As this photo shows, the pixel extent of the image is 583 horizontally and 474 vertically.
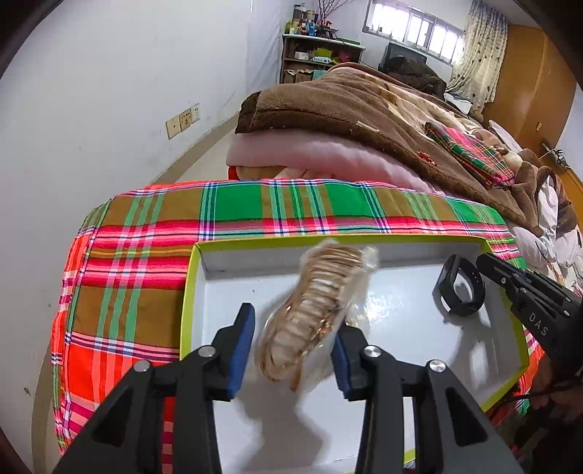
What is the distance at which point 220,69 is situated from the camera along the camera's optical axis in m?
0.899

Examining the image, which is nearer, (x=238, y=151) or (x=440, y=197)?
(x=440, y=197)

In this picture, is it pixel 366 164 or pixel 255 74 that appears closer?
pixel 366 164

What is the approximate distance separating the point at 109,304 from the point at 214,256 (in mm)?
97

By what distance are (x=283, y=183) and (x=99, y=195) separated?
74.5 centimetres

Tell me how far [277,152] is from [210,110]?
99.5 cm

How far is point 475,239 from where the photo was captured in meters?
0.171

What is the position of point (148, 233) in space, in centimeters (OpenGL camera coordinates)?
(-12.4, 1.5, -17.2)

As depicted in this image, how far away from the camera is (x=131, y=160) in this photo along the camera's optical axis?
656mm

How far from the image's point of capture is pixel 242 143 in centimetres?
34.7

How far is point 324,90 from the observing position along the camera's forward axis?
0.361 m

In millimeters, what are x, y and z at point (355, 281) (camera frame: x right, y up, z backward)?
(34, -15, -109)

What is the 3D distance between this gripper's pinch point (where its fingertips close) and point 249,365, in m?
0.043

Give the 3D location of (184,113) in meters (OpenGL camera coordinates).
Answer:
(-0.485, 0.645, -0.825)

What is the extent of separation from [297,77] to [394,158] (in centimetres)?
195.4

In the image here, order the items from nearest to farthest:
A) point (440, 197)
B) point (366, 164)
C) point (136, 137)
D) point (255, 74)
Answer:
point (440, 197) → point (366, 164) → point (136, 137) → point (255, 74)

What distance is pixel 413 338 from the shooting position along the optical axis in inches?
5.54

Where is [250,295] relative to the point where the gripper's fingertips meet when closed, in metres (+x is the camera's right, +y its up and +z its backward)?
(-0.026, 0.004, -0.023)

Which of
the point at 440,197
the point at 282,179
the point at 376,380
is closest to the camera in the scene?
the point at 376,380

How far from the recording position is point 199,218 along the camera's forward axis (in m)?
0.186

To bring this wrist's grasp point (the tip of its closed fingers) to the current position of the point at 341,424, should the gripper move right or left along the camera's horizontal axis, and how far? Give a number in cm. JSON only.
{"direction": "right", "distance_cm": 3.4}

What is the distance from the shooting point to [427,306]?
0.156 metres

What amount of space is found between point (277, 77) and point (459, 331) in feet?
7.298

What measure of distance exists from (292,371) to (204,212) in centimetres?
15.2

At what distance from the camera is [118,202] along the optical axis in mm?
188

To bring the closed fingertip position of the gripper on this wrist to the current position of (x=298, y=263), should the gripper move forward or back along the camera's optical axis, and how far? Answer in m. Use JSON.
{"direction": "forward", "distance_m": 0.032}

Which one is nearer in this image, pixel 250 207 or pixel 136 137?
pixel 250 207
